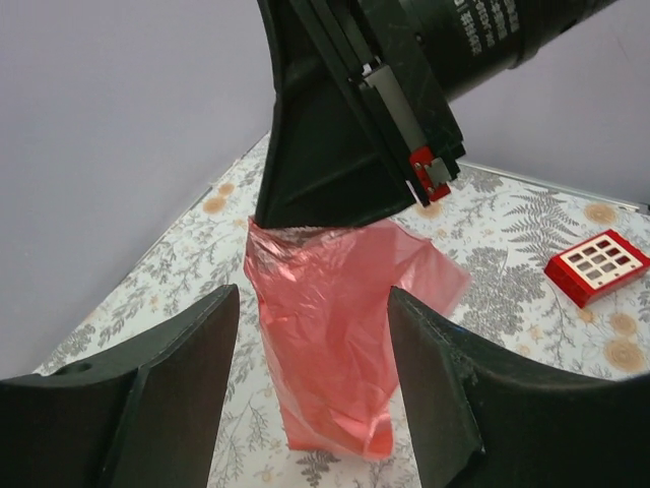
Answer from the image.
**Question:** whats the distance gripper tips -> the red bag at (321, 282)
**Answer:** 0.028 metres.

